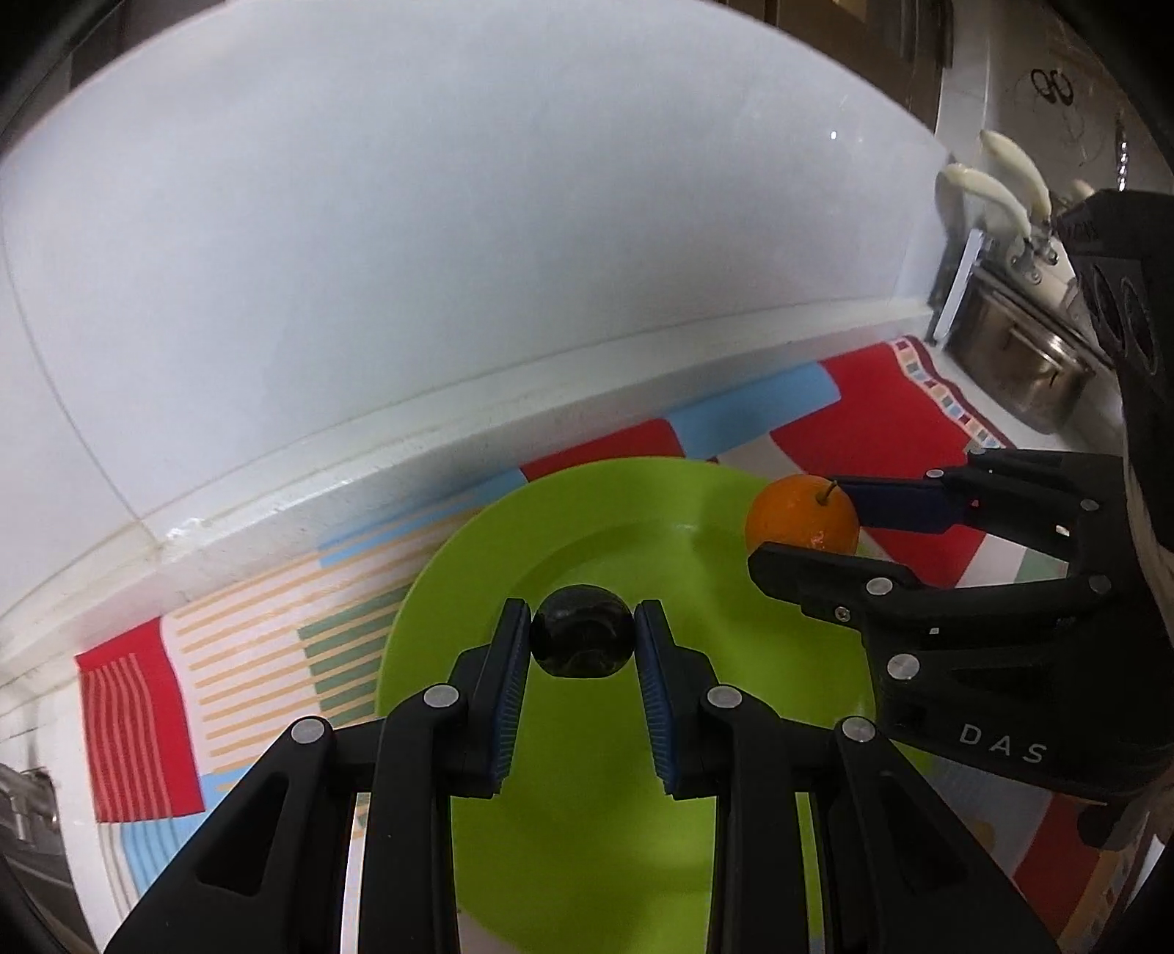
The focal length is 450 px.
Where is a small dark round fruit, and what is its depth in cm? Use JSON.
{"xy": [582, 641], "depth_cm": 11.0}
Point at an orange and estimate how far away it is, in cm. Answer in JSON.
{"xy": [802, 512], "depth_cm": 12.6}
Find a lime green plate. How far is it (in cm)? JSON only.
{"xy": [588, 823], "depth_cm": 12.3}
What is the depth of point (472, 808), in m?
0.118
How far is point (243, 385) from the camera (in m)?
0.135
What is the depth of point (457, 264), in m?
0.154
